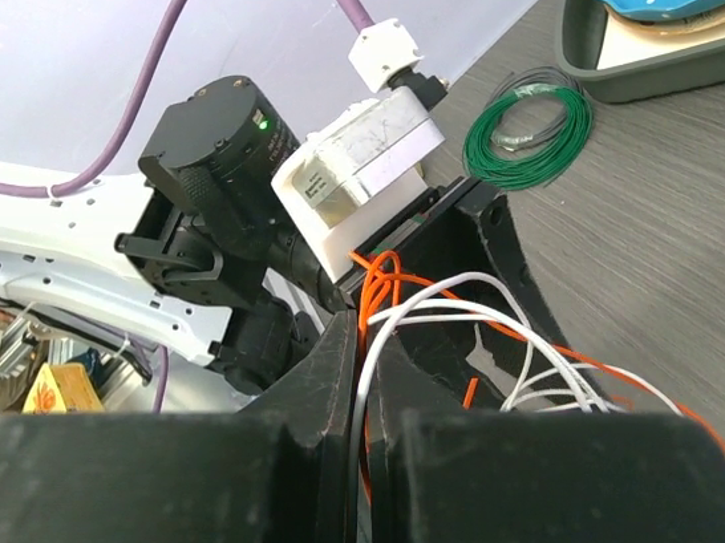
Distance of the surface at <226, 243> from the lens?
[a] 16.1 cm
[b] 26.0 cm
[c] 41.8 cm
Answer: b
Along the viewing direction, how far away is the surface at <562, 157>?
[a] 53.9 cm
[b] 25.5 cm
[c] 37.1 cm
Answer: a
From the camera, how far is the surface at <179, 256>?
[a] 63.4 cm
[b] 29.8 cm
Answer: b
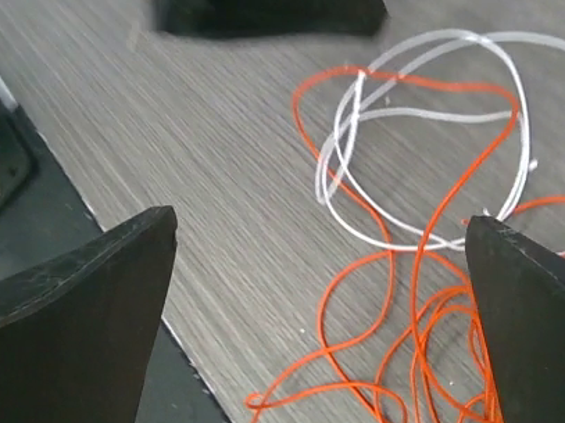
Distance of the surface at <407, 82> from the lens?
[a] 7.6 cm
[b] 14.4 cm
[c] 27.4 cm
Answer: c
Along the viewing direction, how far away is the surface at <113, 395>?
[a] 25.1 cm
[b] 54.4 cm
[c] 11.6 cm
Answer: c
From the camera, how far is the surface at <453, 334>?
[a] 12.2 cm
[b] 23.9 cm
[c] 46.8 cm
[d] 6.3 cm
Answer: b
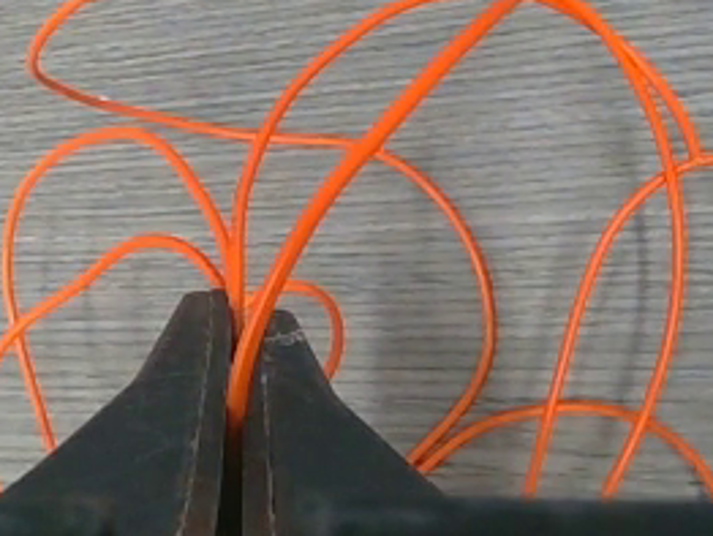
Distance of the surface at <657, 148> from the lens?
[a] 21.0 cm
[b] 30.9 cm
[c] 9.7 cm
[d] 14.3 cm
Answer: a
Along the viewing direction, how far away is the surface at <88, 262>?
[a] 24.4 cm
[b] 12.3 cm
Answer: a
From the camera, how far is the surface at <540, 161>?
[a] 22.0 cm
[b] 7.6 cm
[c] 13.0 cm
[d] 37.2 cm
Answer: a
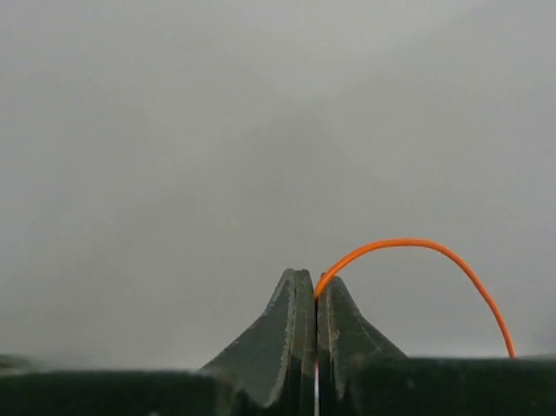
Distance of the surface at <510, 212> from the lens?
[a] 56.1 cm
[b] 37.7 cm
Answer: a
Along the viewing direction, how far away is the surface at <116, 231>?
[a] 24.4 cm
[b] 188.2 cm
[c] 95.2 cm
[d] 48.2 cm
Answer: d
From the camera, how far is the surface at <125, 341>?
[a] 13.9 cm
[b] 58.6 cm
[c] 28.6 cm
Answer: b
